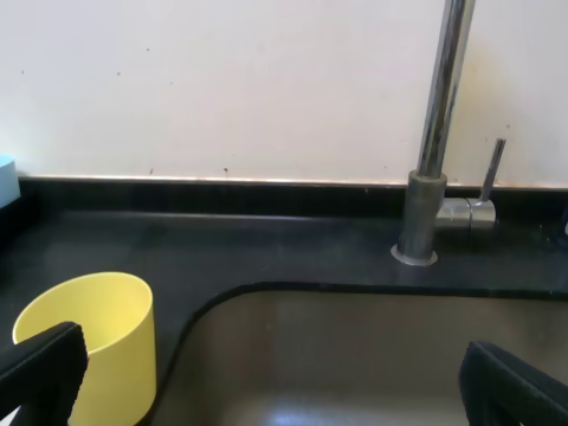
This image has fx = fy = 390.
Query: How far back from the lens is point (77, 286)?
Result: 0.269 meters
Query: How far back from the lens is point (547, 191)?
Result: 0.525 meters
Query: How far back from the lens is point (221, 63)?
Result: 0.480 meters
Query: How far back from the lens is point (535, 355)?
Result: 0.400 meters
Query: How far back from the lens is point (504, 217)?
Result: 0.541 meters
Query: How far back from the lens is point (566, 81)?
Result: 0.484 meters
